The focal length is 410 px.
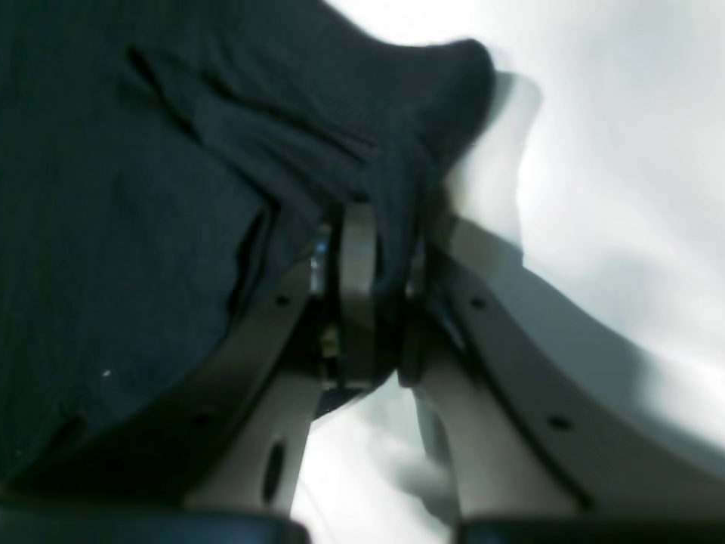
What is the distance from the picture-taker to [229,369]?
0.069 meters

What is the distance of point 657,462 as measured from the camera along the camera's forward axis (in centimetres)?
5.1

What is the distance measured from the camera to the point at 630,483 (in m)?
0.048

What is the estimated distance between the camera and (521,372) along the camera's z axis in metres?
0.066

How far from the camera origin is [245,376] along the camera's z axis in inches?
2.64

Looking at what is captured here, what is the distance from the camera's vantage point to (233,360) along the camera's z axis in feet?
0.233

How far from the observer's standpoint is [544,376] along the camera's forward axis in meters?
0.065

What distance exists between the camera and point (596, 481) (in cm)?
4.8
